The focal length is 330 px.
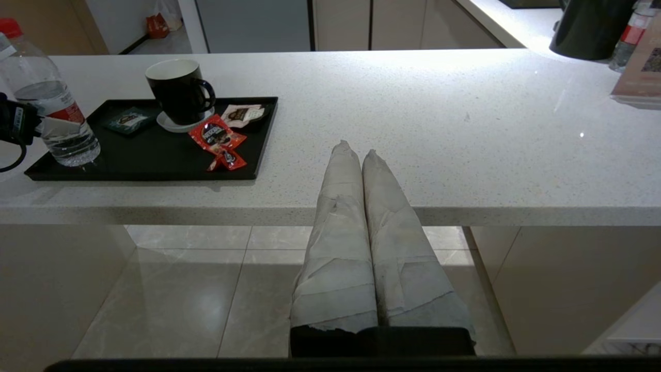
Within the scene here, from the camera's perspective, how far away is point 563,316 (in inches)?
34.66

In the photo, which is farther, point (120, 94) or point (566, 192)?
point (120, 94)

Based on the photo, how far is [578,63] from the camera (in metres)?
0.81

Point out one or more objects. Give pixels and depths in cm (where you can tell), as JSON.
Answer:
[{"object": "black kettle tray", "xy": [144, 155], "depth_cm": 54.7}, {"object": "cream counter", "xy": [465, 129], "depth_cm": 58.8}, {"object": "clear water bottle", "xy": [73, 145]}]

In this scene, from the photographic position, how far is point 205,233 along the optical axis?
60.01 inches

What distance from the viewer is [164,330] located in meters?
1.21

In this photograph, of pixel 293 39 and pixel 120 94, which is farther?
pixel 293 39

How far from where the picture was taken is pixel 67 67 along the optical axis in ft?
2.82

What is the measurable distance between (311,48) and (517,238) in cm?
159.3

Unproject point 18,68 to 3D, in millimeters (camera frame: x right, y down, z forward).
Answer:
(-416, -157, 439)

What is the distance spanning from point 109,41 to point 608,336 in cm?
418.4

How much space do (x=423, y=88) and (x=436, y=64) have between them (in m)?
0.15

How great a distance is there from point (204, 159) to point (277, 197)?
6.20 inches

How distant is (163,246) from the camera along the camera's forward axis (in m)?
1.48

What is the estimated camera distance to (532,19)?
1.13m

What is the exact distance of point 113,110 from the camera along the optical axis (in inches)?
26.27

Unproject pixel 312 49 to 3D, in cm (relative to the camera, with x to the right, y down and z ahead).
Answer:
(-11.6, -85.7, 207.3)

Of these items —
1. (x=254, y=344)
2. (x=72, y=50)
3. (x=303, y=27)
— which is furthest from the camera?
(x=72, y=50)
